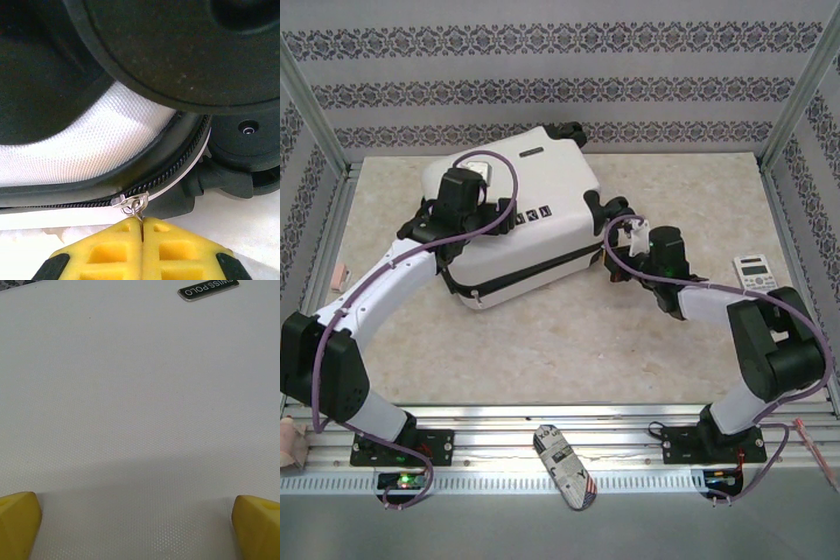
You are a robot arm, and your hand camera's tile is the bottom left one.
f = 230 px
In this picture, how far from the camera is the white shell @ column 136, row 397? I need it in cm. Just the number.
12.8
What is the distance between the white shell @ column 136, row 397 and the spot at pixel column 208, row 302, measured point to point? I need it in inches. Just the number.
4.0
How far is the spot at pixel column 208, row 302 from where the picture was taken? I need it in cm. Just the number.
17.3
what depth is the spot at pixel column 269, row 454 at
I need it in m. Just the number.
0.119
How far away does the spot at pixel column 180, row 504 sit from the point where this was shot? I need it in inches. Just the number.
4.2
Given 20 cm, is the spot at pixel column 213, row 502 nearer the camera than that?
Yes.
